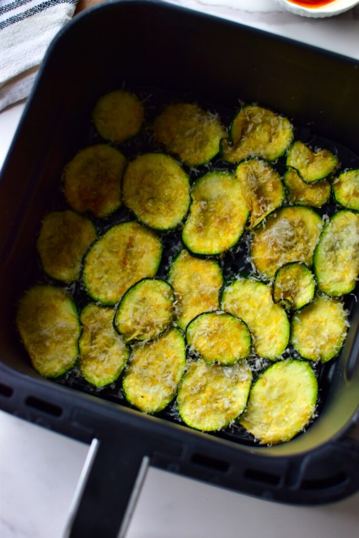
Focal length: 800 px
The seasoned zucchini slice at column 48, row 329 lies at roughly 48.8cm from the camera.
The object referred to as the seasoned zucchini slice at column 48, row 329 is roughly 5.6cm long.
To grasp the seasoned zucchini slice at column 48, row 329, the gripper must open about 3.6cm.
